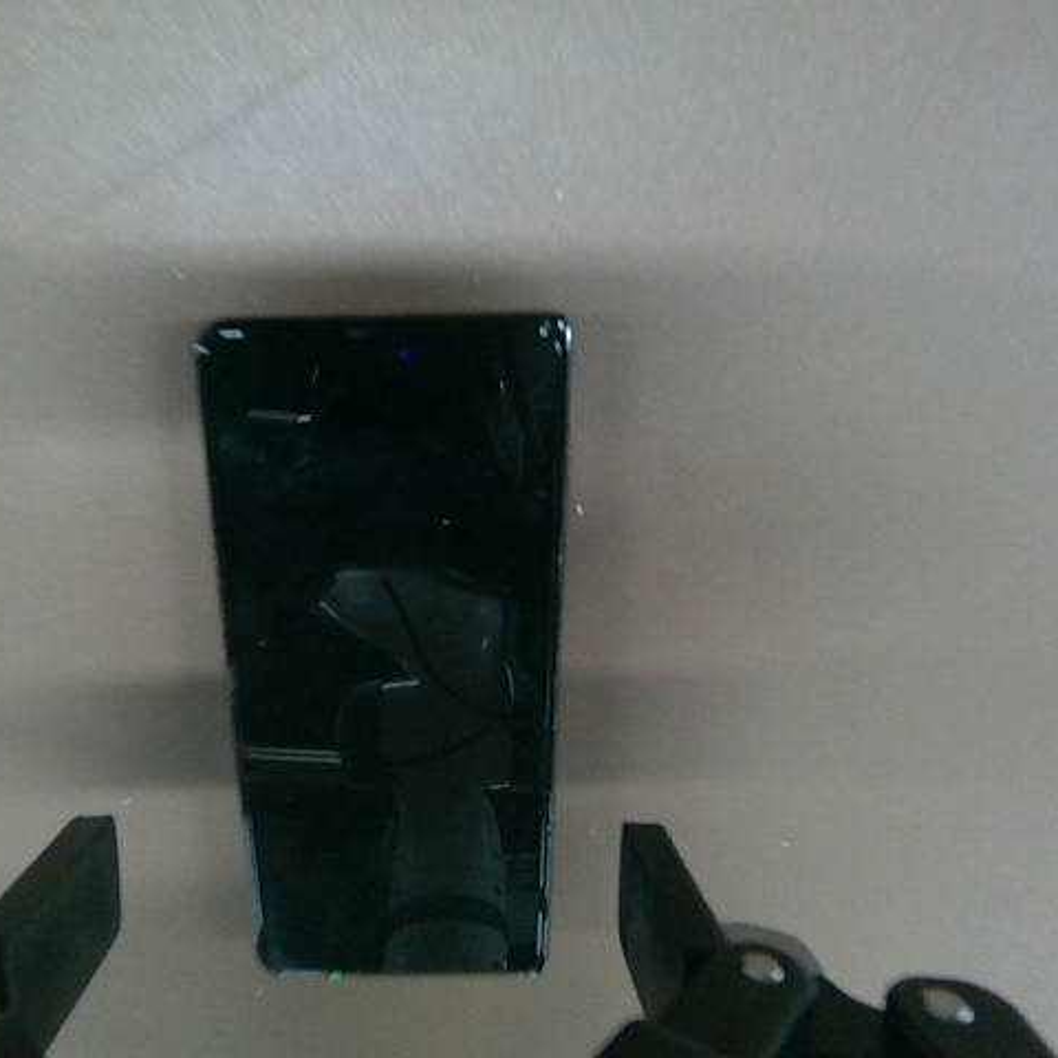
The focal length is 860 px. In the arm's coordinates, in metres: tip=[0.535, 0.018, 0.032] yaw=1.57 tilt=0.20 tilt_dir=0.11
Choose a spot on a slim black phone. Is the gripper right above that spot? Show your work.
Slim black phone: pixel (386, 452)
Where the gripper would land: (379, 775)
Error right in the image: about 0.004 m
Error up in the image: about 0.071 m
Image right, in the arm's axes = (cos(yaw), sin(yaw)) = (cos(1.57), sin(1.57)) = (0.001, 1.000)
Image up, in the arm's axes = (-sin(yaw), cos(yaw)) = (-1.000, 0.001)
Move = error right * image right + error up * image up = 0.004 * (0.001, 1.000) + 0.071 * (-1.000, 0.001) = (-0.071, 0.004) m
Target = tip + move = (0.535, 0.018) + (-0.071, 0.004) = (0.464, 0.022) m
Distance to move = sqrt((-0.071)^2 + 0.004^2) = 0.071 m
Lined up (within 0.02 m)? 0.071 >= 0.02, so no
